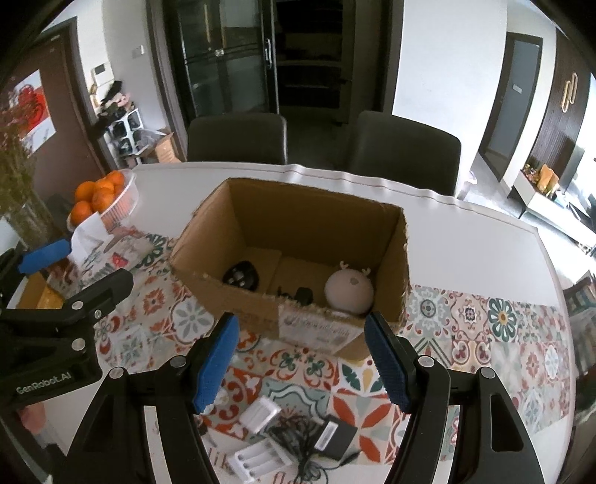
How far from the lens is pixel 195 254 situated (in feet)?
0.834

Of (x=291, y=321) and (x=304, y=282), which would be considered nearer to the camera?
(x=291, y=321)

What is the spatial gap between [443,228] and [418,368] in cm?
47.4

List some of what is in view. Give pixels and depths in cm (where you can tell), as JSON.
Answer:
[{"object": "patterned tile-print tablecloth", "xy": [503, 320]}, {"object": "pale round deer-faced toy", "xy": [348, 292], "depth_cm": 30.4}, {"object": "black rectangular power adapter", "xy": [334, 436], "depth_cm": 20.4}, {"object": "open brown cardboard box", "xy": [298, 320], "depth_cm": 20.6}]

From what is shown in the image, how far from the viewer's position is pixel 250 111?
1.336 metres

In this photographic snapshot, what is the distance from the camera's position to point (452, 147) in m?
0.550

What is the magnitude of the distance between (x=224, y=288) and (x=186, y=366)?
13.3cm

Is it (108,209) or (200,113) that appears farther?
(200,113)

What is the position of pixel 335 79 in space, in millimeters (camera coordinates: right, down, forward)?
(449, -2294, 2297)

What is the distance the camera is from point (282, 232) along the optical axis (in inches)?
13.52

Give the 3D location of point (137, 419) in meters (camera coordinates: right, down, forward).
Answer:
(-0.057, 0.057, 0.049)

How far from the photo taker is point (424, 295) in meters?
0.344

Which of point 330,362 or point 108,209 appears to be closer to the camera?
point 330,362

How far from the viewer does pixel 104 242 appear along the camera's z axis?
0.337 metres

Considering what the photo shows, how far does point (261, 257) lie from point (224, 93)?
1503 mm

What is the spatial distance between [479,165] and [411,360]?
3.361m

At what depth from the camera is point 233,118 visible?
581 millimetres

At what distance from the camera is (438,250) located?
0.402 m
